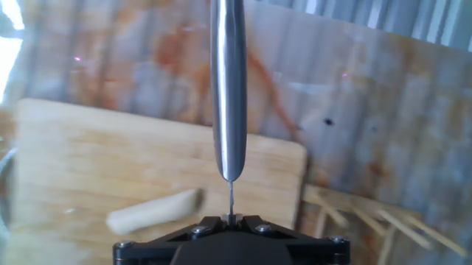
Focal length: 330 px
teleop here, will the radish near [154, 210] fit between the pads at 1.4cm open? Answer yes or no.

No.

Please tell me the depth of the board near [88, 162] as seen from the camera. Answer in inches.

15.3in.

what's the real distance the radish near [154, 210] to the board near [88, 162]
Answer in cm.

9.5cm.

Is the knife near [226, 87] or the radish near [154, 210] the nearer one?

The knife.

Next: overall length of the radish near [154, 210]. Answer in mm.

114mm.

